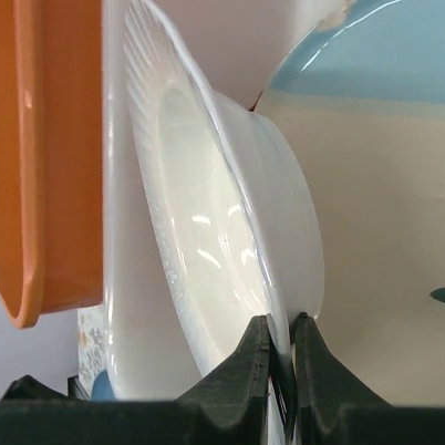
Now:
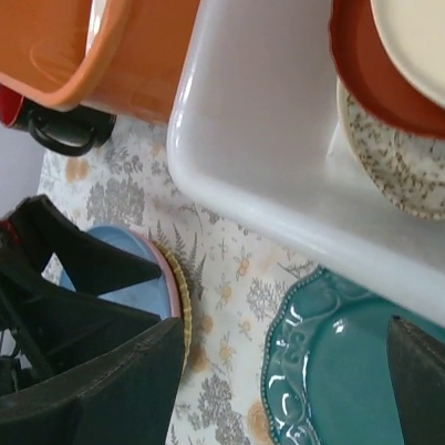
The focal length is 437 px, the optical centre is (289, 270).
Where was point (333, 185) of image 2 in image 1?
hidden
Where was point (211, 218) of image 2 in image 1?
hidden
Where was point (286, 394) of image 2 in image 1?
out of view
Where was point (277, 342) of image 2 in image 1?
out of view
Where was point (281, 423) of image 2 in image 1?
out of view
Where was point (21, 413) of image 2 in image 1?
on the gripper
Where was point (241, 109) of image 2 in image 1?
[168, 307]
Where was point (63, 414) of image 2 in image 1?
on the gripper
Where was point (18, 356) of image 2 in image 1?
out of view
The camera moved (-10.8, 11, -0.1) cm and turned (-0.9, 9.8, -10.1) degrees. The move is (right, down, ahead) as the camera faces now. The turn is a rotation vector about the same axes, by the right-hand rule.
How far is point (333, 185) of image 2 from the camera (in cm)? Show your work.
In image 1: hidden, so can't triangulate
Depth ≈ 33.7 cm
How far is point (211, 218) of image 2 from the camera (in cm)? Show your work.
In image 1: hidden, so can't triangulate
Depth ≈ 44.1 cm
